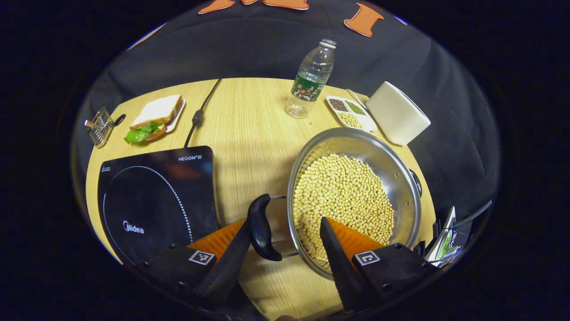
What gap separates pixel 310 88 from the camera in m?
0.218

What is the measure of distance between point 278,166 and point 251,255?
144mm

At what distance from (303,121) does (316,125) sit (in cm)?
3.1

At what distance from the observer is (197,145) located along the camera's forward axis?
7.51 inches

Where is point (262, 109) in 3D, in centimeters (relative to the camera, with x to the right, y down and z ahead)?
(-4.5, -12.6, 26.9)

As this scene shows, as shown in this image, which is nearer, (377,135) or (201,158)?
(201,158)

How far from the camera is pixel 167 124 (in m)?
0.179

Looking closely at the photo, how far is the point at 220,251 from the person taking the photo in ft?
0.243

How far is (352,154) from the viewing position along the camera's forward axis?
0.764 ft

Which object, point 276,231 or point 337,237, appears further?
point 276,231

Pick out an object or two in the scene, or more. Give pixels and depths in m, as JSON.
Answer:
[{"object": "pot", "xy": [354, 200], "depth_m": 0.199}]

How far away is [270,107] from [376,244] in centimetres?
30.6

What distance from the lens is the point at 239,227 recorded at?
116mm

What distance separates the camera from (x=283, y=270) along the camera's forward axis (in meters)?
0.128

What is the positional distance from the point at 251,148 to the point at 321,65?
0.197m

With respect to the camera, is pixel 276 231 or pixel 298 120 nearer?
pixel 276 231

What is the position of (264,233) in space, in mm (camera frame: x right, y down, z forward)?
(-17, 72, 113)

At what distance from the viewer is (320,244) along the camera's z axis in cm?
15.2
